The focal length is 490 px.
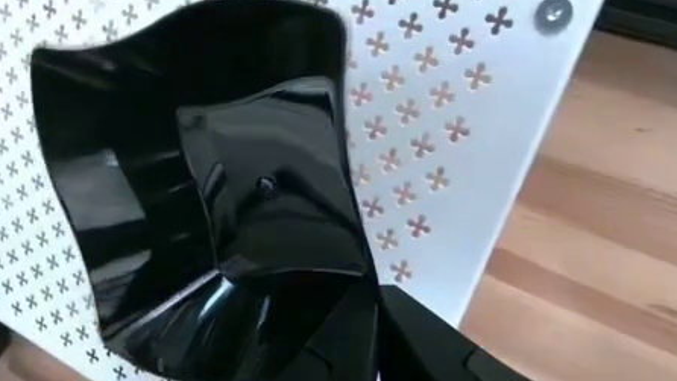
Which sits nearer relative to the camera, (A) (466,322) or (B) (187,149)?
(B) (187,149)

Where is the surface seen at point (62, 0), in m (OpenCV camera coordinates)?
(-0.109, -0.075, 0.196)

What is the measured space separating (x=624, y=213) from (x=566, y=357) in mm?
87

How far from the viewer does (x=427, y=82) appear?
0.488 feet

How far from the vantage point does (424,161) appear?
152 millimetres

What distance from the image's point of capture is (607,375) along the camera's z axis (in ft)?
0.877

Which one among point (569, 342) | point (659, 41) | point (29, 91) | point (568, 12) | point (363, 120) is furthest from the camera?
point (569, 342)

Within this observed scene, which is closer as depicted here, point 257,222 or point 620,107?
point 257,222

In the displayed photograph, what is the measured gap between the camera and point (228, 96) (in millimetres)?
139

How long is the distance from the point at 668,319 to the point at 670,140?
3.66 inches

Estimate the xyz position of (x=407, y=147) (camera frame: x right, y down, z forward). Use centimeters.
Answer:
(2.1, -1.3, 15.3)

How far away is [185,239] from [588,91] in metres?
0.214

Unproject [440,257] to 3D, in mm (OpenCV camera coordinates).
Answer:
(32, 21, 153)

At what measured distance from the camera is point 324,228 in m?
0.135

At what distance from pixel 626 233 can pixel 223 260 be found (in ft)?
0.702

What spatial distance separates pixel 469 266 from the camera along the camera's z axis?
15.0 centimetres

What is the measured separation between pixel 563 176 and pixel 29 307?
27.3cm

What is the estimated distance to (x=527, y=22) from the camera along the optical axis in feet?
0.451

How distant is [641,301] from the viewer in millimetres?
257

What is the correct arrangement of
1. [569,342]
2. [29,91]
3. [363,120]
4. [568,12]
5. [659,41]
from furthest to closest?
[569,342]
[659,41]
[29,91]
[363,120]
[568,12]

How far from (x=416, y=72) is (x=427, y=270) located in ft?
0.201

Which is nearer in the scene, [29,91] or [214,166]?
[214,166]

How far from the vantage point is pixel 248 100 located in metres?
0.137
